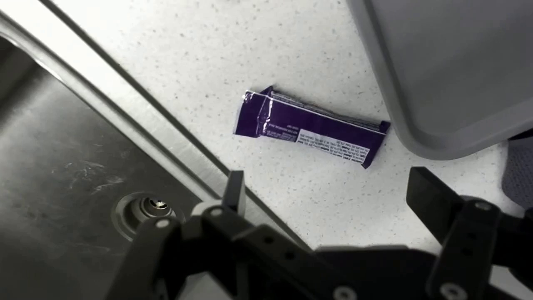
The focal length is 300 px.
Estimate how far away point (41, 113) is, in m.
0.406
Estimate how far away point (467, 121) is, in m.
0.291
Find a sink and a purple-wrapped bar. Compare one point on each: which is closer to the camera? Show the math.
Sink: at (83, 167), depth ≈ 44.8 cm
Purple-wrapped bar: at (312, 127), depth ≈ 26.8 cm
Depths: 26.8 < 44.8
Closer to the camera: purple-wrapped bar
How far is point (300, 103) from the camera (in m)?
0.277
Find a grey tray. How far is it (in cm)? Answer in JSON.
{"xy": [462, 63], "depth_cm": 26.5}
